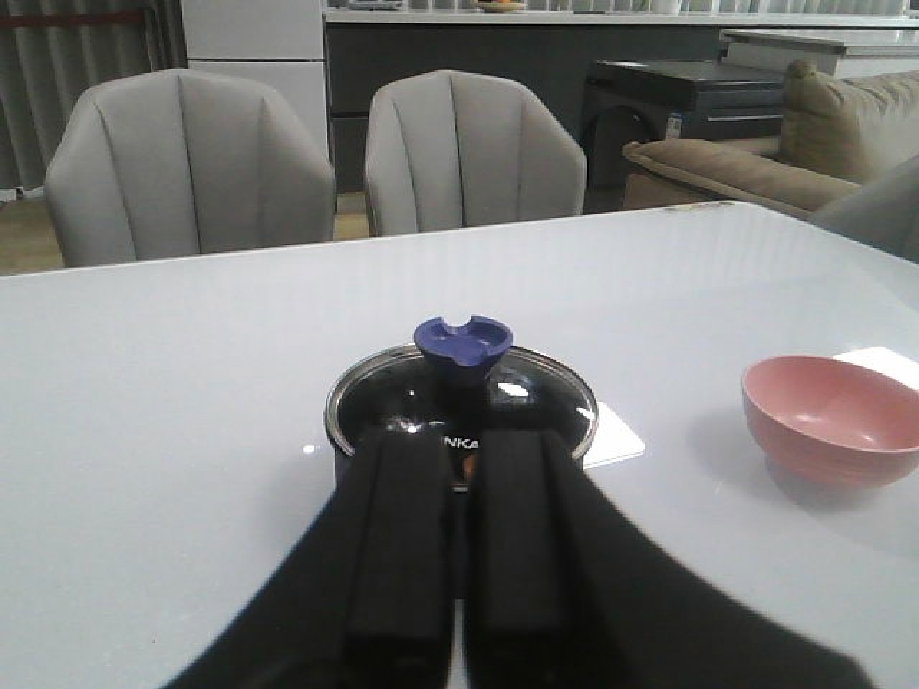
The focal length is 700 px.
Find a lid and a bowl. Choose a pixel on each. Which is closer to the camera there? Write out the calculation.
Lid: pixel (397, 391), depth ≈ 46.7 cm
Bowl: pixel (837, 422), depth ≈ 55.6 cm
Comparison: 46.7 < 55.6
Closer: lid
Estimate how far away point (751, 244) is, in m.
1.01
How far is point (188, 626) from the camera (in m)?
0.40
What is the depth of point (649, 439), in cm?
56.4
